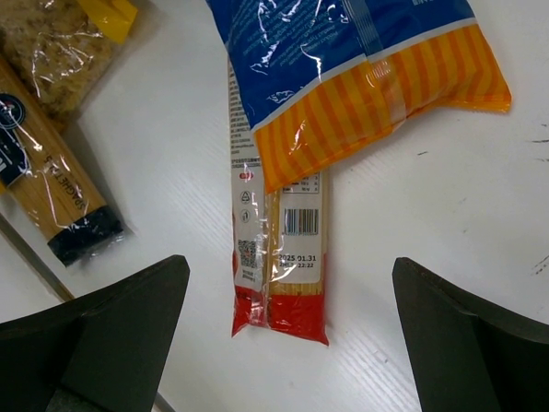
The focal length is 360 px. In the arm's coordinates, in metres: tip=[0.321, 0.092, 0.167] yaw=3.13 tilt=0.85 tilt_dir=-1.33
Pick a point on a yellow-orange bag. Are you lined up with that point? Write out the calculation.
Yellow-orange bag: pixel (332, 74)
Spot straight below the gripper: (348, 231)
Gap right in the picture ≈ -0.001 m
Gap up in the picture ≈ 0.106 m
Picture right, in the arm's axes = (cos(yaw), sin(yaw)) = (cos(3.13), sin(3.13)) = (-1.000, 0.012)
Picture up, in the arm's axes = (-sin(yaw), cos(yaw)) = (-0.012, -1.000)
Move = gap right · picture right + gap up · picture up = -0.001 · (-1.000, 0.012) + 0.106 · (-0.012, -1.000) = (0.000, -0.106) m
Goal = tip + move = (0.321, 0.092) + (0.000, -0.106) = (0.321, -0.014) m
Distance to move = √(0.000² + (-0.106)²) = 0.106 m
Lined up (within 0.02 m)? 0.106 ≥ 0.02, so no
